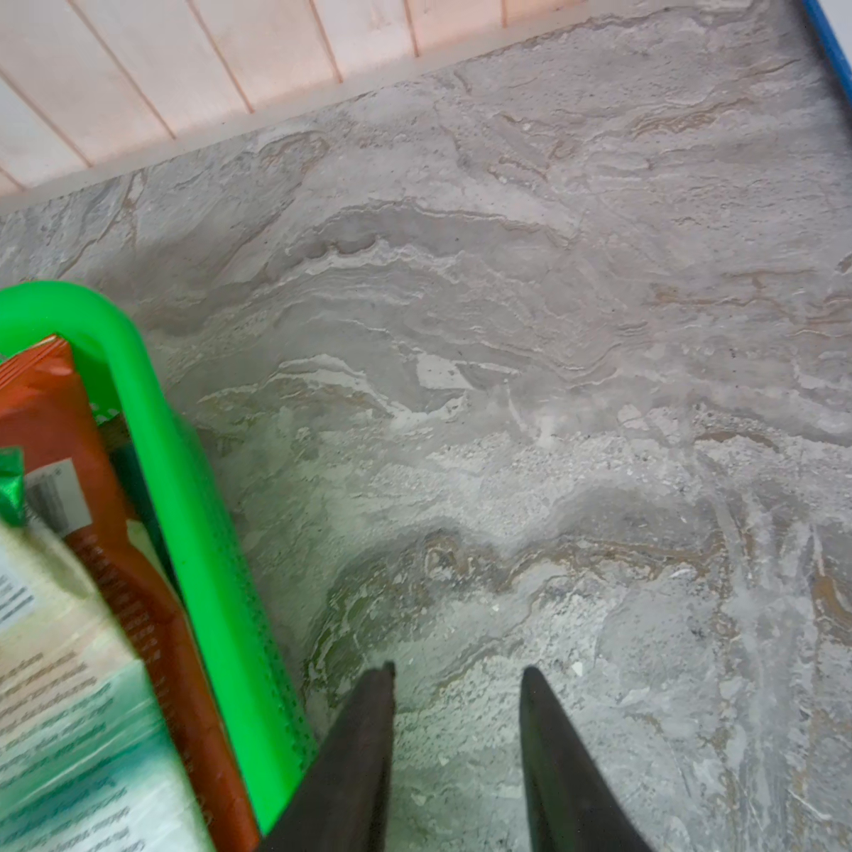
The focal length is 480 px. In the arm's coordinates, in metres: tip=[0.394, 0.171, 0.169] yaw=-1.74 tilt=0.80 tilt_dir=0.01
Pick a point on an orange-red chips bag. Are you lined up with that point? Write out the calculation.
Orange-red chips bag: pixel (26, 406)
Going straight down, the gripper lands at: (513, 631)
Gap right in the image ~ -0.220 m
Gap up in the image ~ 0.093 m
Image right, in the arm's axes = (cos(yaw), sin(yaw)) = (cos(-1.74), sin(-1.74)) = (-0.168, -0.986)
Image up, in the arm's axes = (-sin(yaw), cos(yaw)) = (0.986, -0.168)
Move = gap right * image right + gap up * image up = -0.220 * (-0.168, -0.986) + 0.093 * (0.986, -0.168) = (0.129, 0.201) m
New position = tip + move = (0.394, 0.171) + (0.129, 0.201) = (0.523, 0.372) m
Distance to move = sqrt(0.129**2 + 0.201**2) = 0.239 m
Lined up (within 0.02 m)? 0.239 >= 0.02, so no
